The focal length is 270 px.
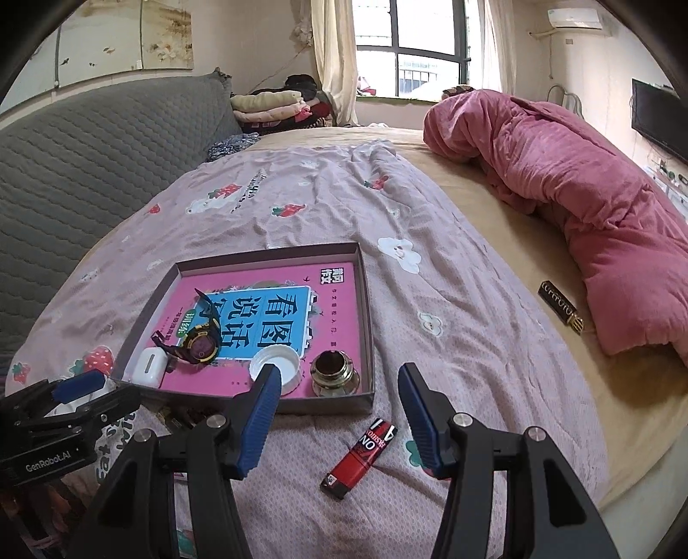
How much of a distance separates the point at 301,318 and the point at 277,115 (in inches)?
71.30

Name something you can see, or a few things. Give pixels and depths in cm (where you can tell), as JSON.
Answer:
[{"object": "pink quilt", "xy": [581, 207]}, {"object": "red lighter", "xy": [359, 456], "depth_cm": 18.8}, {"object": "dark rectangular bar", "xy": [559, 303], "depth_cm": 29.1}]

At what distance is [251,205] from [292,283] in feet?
1.06

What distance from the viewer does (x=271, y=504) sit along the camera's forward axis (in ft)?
0.53

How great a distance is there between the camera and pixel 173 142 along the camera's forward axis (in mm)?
875

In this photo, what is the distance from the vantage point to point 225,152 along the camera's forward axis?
45.56 inches

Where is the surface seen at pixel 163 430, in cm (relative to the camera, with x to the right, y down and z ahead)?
(-18.9, 13.7, 20.8)

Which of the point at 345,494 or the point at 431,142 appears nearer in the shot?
the point at 345,494

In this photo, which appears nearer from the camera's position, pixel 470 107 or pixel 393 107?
pixel 470 107

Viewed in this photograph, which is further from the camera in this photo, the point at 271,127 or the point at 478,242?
the point at 271,127

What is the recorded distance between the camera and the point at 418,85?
2.46 metres

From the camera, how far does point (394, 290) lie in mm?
329

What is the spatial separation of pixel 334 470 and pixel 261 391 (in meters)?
0.14

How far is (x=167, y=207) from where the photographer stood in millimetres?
626

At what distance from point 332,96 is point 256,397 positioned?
2675 mm

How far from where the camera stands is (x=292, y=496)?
0.17 metres

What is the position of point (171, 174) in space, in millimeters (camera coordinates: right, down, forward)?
(-755, -562, 899)

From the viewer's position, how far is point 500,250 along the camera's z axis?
41.9 cm
